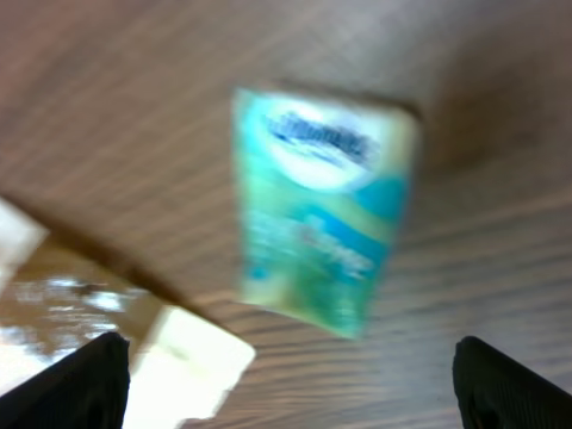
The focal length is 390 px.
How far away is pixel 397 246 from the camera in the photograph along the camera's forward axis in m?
0.144

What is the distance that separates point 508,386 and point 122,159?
0.157 m

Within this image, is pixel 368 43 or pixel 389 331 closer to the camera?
pixel 368 43

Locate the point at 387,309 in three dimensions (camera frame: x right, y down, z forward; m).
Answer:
(0.041, 0.038, 0.154)

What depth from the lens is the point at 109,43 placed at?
0.149m

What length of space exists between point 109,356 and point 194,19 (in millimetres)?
112

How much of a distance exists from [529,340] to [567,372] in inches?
0.76

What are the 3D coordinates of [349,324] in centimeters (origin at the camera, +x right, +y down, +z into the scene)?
(2.1, 3.7, 12.9)

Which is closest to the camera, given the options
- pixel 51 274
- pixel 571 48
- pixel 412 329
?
pixel 571 48

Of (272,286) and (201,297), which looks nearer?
(272,286)

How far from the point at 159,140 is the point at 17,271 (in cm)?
9.1

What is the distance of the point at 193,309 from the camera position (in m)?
0.184

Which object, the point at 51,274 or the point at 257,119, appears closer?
the point at 257,119

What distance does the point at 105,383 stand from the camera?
86 millimetres

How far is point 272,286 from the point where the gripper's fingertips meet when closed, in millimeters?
42

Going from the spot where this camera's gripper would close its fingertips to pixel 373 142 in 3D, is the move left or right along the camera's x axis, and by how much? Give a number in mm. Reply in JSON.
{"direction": "right", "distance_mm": 21}

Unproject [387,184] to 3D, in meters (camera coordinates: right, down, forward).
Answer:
(0.029, -0.009, 0.109)

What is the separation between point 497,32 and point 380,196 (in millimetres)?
60

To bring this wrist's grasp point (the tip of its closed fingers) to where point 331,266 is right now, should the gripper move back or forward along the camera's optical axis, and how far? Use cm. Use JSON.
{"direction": "forward", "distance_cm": 2.7}

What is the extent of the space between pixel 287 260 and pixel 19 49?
0.143m

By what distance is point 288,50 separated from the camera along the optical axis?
0.130 metres

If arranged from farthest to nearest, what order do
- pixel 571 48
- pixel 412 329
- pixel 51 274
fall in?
pixel 51 274 → pixel 412 329 → pixel 571 48

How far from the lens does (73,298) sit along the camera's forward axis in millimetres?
171

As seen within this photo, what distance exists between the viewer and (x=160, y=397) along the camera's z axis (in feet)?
0.594

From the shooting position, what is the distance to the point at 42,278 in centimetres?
17.4

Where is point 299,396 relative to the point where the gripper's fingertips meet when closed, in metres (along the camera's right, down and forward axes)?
(0.003, 0.052, 0.089)

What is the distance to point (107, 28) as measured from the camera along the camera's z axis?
147 millimetres
